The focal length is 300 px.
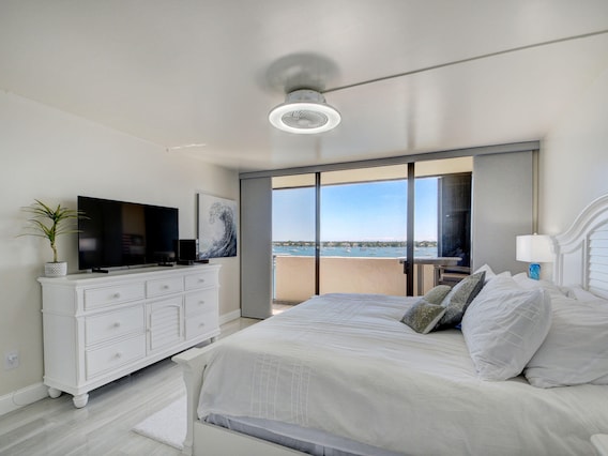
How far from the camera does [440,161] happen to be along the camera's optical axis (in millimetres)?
4177

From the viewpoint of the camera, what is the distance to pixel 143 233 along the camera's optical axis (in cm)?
320

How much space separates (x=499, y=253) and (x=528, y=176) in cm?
94

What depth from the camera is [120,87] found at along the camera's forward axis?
84.9 inches

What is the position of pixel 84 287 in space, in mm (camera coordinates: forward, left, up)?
(2309, 1714, -462)

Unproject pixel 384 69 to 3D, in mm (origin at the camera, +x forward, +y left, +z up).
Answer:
(1950, -522, 1031)

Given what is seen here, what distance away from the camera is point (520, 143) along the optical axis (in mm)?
3473

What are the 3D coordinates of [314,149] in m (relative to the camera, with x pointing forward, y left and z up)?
(3.74, -0.12, 0.98)

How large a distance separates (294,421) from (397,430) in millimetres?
451

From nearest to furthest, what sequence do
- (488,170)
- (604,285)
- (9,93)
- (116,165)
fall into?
1. (604,285)
2. (9,93)
3. (116,165)
4. (488,170)

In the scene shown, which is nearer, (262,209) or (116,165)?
(116,165)

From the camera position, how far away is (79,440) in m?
1.93

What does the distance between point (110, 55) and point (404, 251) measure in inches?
150

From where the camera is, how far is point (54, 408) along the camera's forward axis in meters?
2.30

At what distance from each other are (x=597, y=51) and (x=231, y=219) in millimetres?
4310

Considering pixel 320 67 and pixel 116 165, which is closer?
pixel 320 67

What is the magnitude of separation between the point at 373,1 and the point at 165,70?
134cm

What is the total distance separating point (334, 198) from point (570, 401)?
4125mm

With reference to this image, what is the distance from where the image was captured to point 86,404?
92.6 inches

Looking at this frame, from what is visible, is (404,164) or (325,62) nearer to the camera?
(325,62)

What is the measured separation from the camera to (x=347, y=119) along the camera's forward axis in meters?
2.78

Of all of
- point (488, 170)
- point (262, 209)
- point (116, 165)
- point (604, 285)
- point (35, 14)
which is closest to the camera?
point (35, 14)

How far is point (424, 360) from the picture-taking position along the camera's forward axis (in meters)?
1.46
